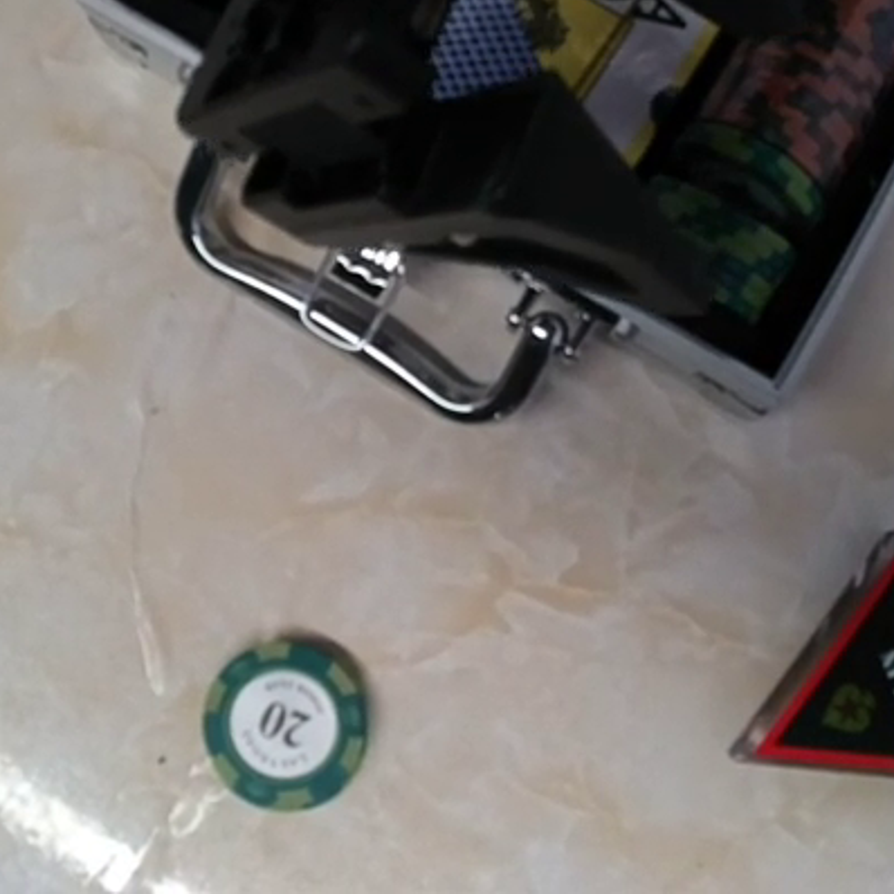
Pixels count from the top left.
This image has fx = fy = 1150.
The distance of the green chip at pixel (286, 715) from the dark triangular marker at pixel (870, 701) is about 5.6 inches.
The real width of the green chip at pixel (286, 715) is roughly 1.6 inches.
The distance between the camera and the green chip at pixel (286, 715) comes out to 10.6 inches.
